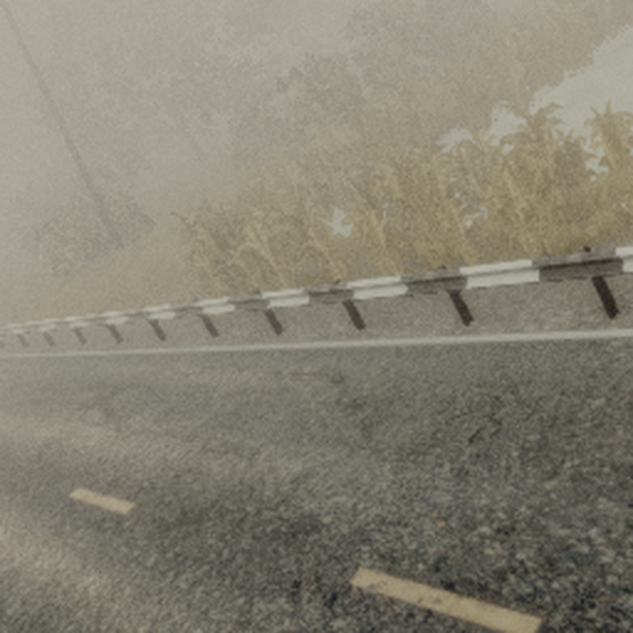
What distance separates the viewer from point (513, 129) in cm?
1930

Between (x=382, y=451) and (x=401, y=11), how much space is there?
21.5 metres

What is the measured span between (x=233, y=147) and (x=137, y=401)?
19.0 meters

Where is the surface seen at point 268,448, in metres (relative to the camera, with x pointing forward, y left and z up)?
(9.78, 0.62, -1.53)

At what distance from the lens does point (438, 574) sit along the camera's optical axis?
660cm

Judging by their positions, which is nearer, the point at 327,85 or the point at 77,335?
the point at 77,335

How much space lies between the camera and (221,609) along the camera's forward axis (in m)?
7.57

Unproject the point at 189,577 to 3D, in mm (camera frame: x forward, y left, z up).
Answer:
(8258, 1311, -2559)

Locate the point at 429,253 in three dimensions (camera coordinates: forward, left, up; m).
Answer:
(11.97, -1.65, 1.02)

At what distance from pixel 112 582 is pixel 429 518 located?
3780 mm

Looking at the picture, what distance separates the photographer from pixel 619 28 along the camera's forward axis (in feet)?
68.2

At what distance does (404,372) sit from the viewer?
32.5ft

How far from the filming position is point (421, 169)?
12.5m

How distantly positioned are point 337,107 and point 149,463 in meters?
17.0

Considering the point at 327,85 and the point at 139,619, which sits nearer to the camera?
the point at 139,619

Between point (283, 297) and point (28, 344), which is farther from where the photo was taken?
point (28, 344)

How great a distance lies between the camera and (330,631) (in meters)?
6.65

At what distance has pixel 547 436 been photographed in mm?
7465

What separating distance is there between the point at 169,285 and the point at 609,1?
46.4 feet

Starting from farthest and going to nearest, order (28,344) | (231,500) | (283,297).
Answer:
1. (28,344)
2. (283,297)
3. (231,500)

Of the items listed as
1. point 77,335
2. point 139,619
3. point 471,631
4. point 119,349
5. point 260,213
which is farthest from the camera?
point 77,335

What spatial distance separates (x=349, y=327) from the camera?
1244 centimetres

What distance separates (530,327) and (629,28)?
15625 mm
